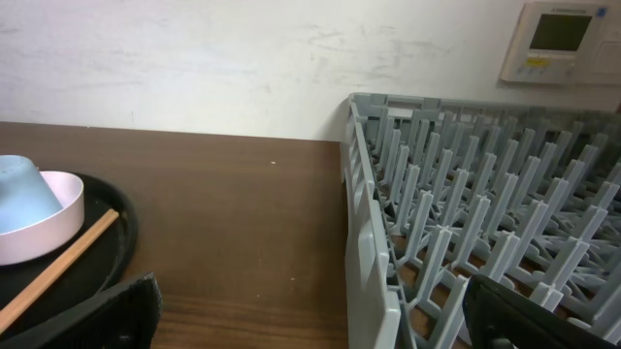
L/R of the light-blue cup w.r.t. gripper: left
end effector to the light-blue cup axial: 7.4 inches
